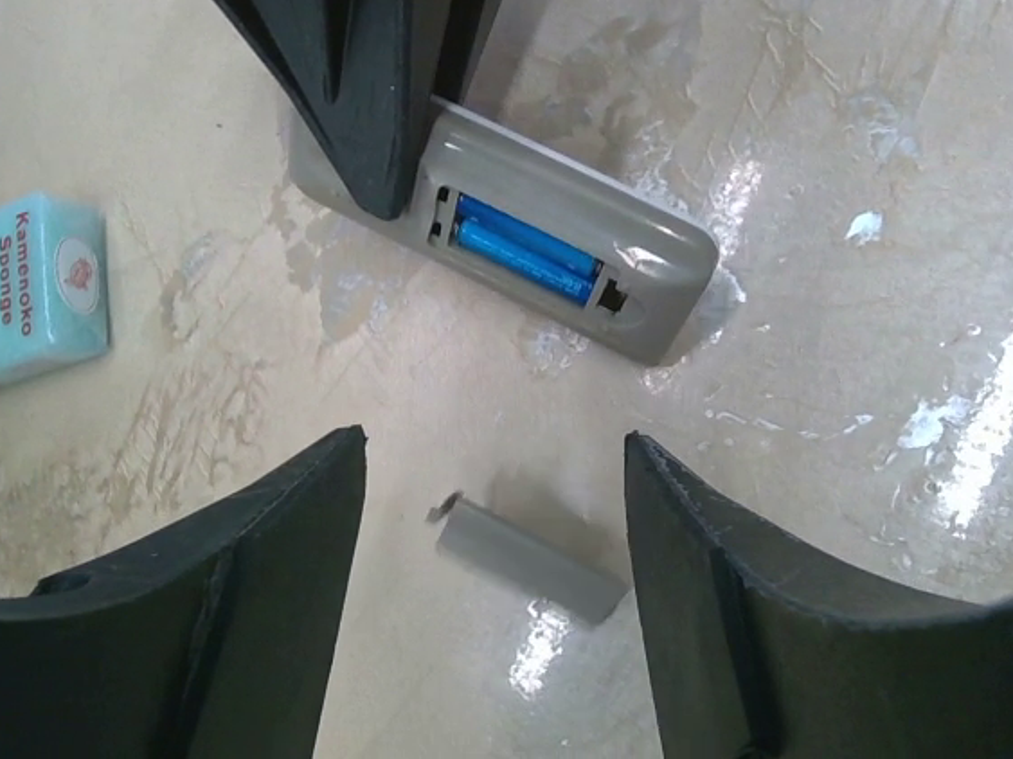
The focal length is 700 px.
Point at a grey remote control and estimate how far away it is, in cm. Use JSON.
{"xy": [565, 243], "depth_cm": 18.9}
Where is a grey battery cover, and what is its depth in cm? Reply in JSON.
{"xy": [529, 560], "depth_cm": 22.7}
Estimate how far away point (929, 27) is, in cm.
20.6
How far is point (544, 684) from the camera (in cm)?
22.1
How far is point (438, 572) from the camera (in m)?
0.238
